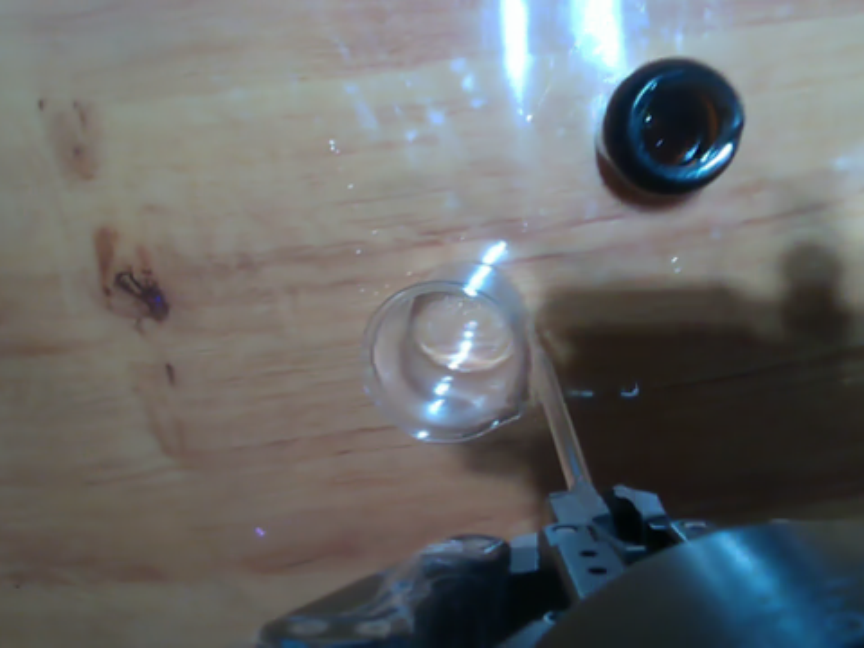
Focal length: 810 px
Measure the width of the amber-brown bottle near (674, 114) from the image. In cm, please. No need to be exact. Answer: about 5 cm
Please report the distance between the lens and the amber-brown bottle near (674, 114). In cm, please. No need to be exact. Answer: about 31 cm
